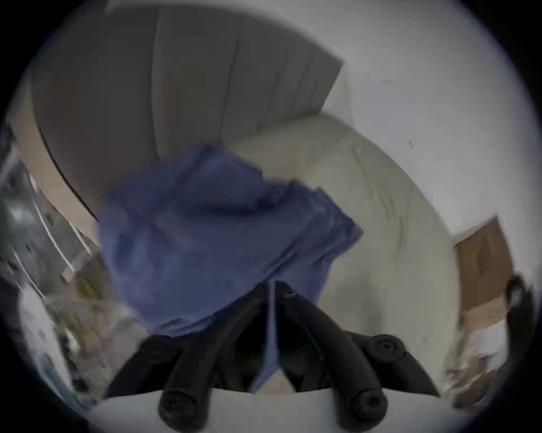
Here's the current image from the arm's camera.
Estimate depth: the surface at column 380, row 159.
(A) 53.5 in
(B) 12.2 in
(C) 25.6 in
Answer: (C) 25.6 in
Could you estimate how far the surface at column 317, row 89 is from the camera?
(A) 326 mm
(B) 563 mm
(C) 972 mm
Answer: (B) 563 mm
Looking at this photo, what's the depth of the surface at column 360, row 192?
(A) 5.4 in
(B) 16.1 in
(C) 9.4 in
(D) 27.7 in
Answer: (B) 16.1 in
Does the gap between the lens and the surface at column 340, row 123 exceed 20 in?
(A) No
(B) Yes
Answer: (B) Yes
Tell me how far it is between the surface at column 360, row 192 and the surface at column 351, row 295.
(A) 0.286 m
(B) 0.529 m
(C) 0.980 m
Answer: (A) 0.286 m
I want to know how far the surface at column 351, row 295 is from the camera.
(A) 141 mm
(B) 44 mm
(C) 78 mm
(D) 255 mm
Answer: (D) 255 mm
